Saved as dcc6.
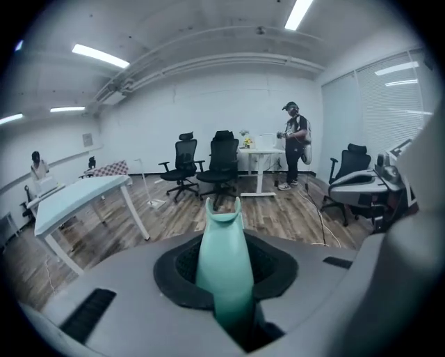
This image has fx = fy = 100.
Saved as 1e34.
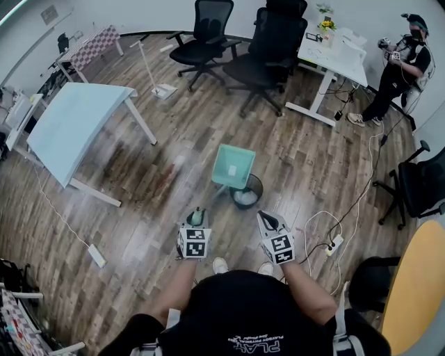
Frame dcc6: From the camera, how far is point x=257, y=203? 1.52 meters or so.
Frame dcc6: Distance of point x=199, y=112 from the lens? About 2.39 meters.
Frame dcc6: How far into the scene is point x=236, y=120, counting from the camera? Somewhere near 2.36 meters.
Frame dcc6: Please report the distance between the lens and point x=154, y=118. Looks like 2.55 meters.
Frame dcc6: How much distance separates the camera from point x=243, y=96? Depth: 2.13 meters.
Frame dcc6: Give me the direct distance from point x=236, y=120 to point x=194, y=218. approx 2.31 meters
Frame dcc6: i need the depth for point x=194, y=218 The camera is 1.31 meters from point x=194, y=218.
